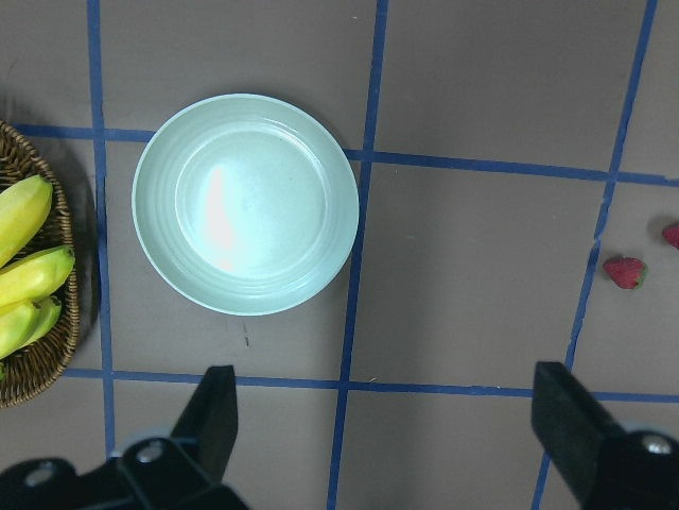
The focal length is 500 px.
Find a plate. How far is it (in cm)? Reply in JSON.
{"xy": [246, 196], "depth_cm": 45.6}
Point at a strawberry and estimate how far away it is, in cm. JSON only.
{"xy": [626, 271], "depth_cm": 48.1}
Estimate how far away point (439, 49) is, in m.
0.438
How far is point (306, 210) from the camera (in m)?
0.463
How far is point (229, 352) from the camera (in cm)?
50.3
